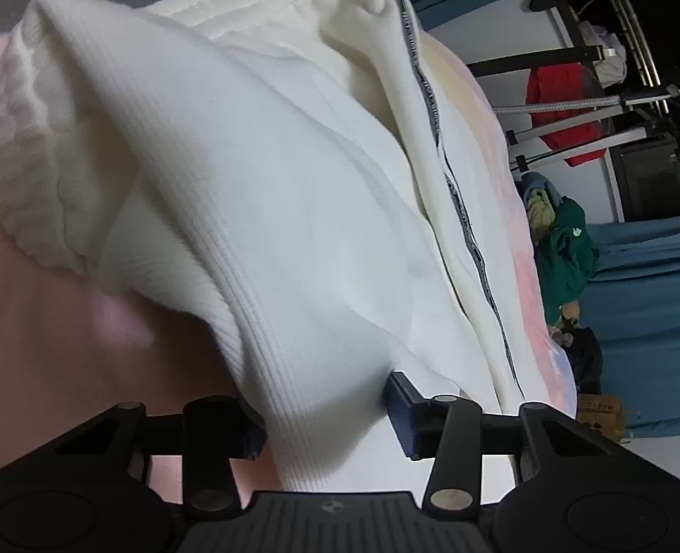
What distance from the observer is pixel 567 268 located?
141.2 centimetres

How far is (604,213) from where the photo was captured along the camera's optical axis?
1635 mm

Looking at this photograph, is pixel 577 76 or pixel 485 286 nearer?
pixel 485 286

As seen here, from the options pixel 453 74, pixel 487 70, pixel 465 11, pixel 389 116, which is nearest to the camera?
pixel 389 116

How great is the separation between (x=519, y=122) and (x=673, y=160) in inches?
34.10

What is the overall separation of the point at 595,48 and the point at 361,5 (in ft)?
2.728

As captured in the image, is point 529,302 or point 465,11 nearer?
point 529,302

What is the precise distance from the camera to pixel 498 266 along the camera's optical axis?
394 mm

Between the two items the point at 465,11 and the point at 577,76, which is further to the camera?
the point at 465,11

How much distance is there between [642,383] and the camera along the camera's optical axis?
6.008 ft

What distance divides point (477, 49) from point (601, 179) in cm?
80.0

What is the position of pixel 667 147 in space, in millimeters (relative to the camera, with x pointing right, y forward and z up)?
(1541, 1421, 606)

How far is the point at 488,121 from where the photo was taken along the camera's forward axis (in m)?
0.494

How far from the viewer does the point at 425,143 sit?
0.903ft

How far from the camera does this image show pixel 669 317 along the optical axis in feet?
5.242

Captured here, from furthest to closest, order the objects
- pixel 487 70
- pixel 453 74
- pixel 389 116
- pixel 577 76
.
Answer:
pixel 577 76 > pixel 487 70 > pixel 453 74 > pixel 389 116

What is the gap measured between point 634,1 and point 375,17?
2.147m

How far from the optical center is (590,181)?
159.8 centimetres

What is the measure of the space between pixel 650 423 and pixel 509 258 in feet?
8.233

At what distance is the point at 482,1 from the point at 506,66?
83.2cm

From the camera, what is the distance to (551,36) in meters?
1.366

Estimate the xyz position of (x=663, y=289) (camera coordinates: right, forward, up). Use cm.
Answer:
(156.1, 155.1, -5.6)

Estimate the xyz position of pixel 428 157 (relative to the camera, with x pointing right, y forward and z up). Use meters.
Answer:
(0.062, 0.278, 0.083)
